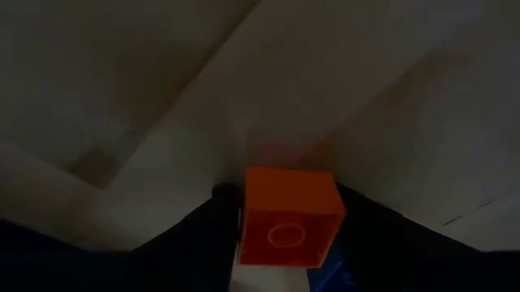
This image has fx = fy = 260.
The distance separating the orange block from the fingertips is 3 cm.
